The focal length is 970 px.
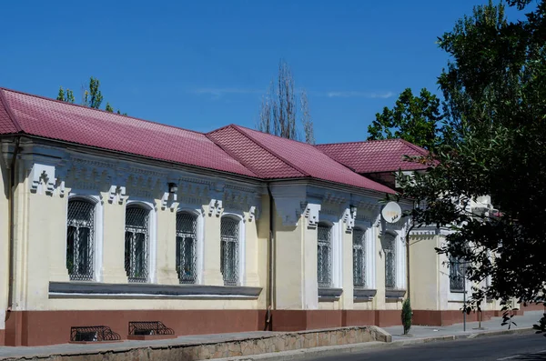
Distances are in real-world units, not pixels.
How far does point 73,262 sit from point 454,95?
2814 cm

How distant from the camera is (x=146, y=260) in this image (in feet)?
87.0

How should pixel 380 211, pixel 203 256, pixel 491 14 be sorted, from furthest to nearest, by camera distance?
pixel 491 14 → pixel 380 211 → pixel 203 256

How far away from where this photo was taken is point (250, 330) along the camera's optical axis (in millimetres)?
30219

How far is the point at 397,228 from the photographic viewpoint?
36.9 metres

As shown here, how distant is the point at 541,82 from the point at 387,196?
2.75m

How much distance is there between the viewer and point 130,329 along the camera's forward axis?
83.0ft

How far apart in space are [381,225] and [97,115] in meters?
11.9

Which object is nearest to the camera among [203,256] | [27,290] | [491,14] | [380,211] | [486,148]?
[486,148]

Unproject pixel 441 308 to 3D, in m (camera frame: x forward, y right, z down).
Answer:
(37.31, 6.49, 4.93)

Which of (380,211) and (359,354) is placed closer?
(359,354)

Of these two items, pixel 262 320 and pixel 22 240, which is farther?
pixel 262 320

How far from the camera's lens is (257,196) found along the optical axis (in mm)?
30984

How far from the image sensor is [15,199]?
73.6 ft

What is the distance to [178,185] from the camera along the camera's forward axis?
27.4 meters

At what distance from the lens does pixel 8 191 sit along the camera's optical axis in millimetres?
22531

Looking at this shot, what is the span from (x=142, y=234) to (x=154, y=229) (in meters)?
0.36

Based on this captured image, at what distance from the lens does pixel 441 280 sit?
1475 inches

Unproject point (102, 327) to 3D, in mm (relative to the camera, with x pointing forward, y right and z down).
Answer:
(24281, -4270, 3689)

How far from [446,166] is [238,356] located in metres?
10.6

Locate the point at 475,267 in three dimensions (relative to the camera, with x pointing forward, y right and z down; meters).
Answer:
(11.11, 2.32, 1.00)

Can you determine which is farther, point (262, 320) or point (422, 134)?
point (422, 134)

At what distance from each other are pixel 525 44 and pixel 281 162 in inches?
879
